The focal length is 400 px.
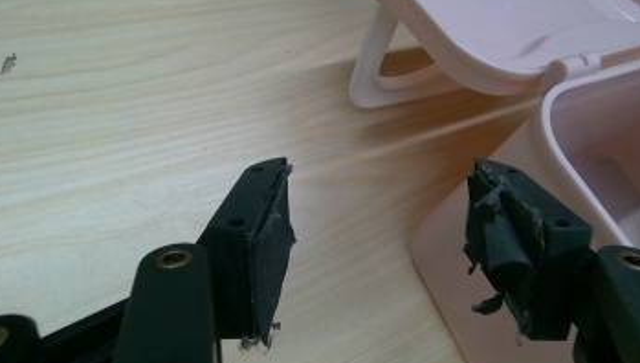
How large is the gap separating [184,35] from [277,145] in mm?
105

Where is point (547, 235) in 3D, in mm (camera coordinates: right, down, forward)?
(42, 10, 70)

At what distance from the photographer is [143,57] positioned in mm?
259

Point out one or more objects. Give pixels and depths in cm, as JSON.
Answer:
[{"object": "box", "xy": [492, 261], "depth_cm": 7.9}]

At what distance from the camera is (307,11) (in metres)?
0.31

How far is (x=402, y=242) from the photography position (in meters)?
0.23

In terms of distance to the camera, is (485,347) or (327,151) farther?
(327,151)

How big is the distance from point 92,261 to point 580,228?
8.07 inches

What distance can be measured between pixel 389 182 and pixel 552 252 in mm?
183

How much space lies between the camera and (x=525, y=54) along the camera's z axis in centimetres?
18.4

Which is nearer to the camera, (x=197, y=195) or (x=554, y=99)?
(x=554, y=99)

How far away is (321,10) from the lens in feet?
1.03

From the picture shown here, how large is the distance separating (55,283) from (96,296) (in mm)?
19

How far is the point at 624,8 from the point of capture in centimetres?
23.8

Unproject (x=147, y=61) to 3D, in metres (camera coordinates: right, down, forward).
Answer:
(-0.109, -0.076, 0.258)

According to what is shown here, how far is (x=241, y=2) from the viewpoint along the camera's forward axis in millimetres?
299

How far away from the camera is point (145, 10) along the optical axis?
0.28 m

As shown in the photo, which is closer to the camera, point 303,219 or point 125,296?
point 125,296
